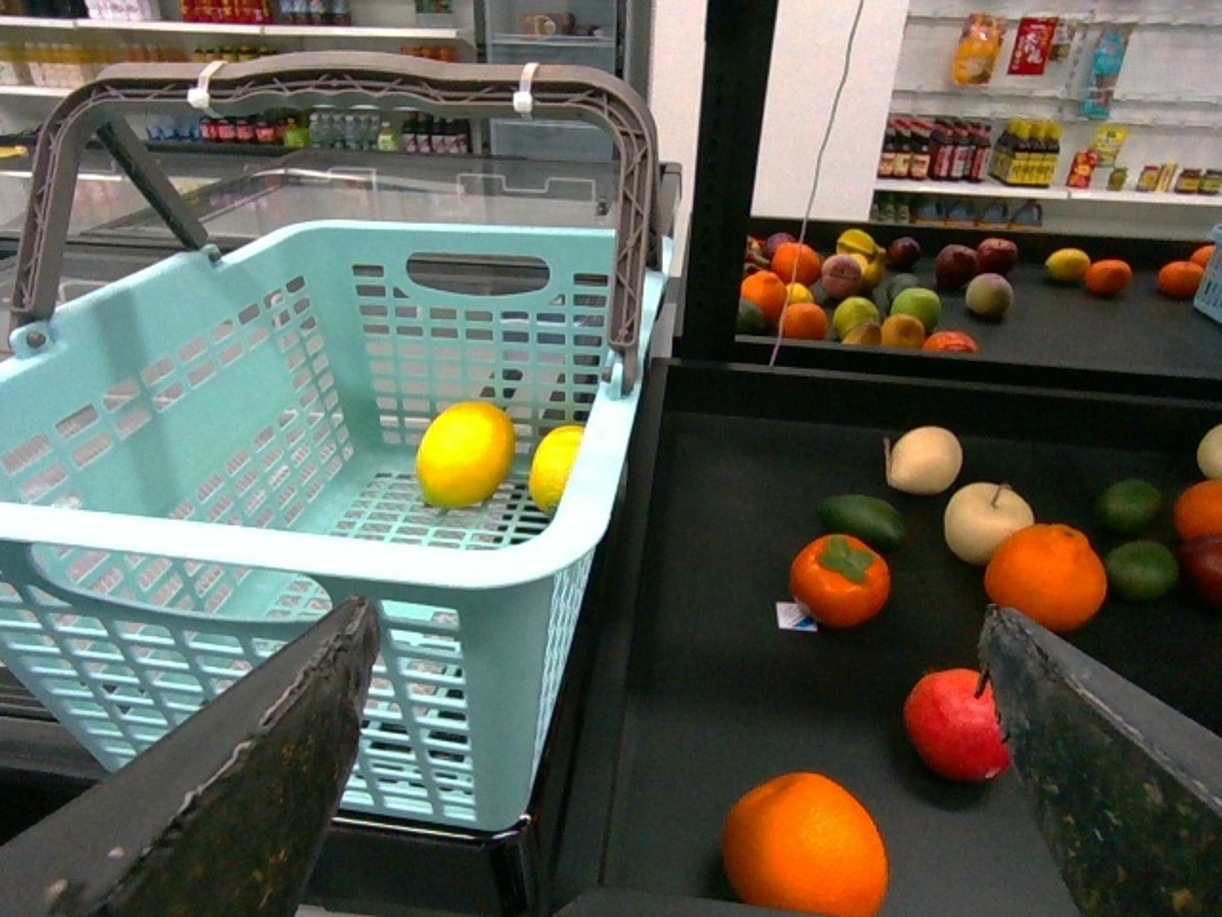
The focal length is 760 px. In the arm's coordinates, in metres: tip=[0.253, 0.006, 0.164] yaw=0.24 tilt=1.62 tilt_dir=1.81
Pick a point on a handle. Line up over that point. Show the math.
Handle: at (333, 77)
Spot straight below the gripper: below the picture
Gap right in the picture ~ -0.128 m
Gap up in the picture ~ 0.280 m
Picture right, in the arm's axes = (cos(yaw), sin(yaw)) = (cos(0.24), sin(0.24)) = (0.971, 0.238)
Picture up, in the arm's axes = (-sin(yaw), cos(yaw)) = (-0.238, 0.971)
Move = gap right * picture right + gap up * picture up = -0.128 * (0.971, 0.238) + 0.280 * (-0.238, 0.971) = (-0.191, 0.241) m
New position = tip + move = (0.253, 0.006) + (-0.191, 0.241) = (0.062, 0.247) m
Distance to move = sqrt((-0.191)**2 + 0.241**2) = 0.308 m
Lined up before the move (within 0.02 m)? 0.308 >= 0.02, so no
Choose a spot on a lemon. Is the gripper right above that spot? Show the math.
Lemon: at (464, 459)
Spot straight below the gripper: below the picture
Gap right in the picture ~ -0.103 m
Gap up in the picture ~ 0.390 m
Picture right, in the arm's axes = (cos(yaw), sin(yaw)) = (cos(0.24), sin(0.24)) = (0.971, 0.238)
Picture up, in the arm's axes = (-sin(yaw), cos(yaw)) = (-0.238, 0.971)
Move = gap right * picture right + gap up * picture up = -0.103 * (0.971, 0.238) + 0.390 * (-0.238, 0.971) = (-0.193, 0.354) m
New position = tip + move = (0.253, 0.006) + (-0.193, 0.354) = (0.060, 0.360) m
Distance to move = sqrt((-0.193)**2 + 0.354**2) = 0.403 m
Lined up (within 0.02 m)? 0.403 >= 0.02, so no
